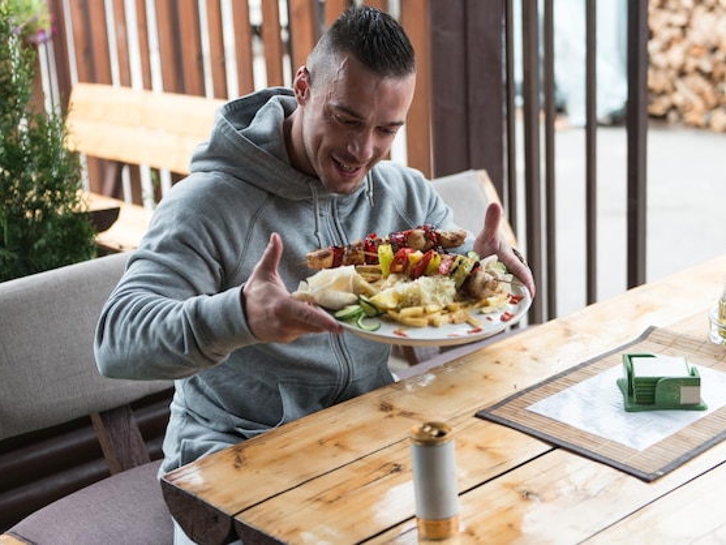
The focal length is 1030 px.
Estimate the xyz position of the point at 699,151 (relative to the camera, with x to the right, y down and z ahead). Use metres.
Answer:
(2.41, -0.87, 7.40)

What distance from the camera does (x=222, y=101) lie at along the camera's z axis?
4267 mm

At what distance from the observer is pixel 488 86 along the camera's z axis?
3329 millimetres

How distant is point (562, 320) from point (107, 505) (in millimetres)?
967

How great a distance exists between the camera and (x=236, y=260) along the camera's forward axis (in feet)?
5.97

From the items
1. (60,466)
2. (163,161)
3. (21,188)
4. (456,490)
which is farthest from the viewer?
(163,161)

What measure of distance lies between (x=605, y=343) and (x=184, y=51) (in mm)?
3070

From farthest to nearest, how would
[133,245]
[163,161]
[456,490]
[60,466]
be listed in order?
[163,161] → [133,245] → [60,466] → [456,490]

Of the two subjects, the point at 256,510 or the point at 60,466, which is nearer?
the point at 256,510

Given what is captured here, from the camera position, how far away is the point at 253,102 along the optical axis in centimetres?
206

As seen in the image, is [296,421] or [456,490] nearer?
[456,490]

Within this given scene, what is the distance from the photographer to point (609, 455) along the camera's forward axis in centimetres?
148

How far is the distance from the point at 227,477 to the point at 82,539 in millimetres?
528

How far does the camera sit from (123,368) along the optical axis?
1.64m

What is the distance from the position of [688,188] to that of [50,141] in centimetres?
481

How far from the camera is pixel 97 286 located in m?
2.13

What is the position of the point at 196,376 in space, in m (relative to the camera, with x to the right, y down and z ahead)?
(-0.31, 0.19, 1.90)

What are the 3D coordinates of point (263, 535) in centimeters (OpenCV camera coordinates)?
(-13, 34, 132)

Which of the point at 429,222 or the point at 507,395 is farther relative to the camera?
the point at 429,222

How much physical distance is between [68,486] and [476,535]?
1.26m

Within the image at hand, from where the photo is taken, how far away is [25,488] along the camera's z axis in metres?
2.17

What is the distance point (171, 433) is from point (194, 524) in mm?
491

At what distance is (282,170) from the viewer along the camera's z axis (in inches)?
73.9
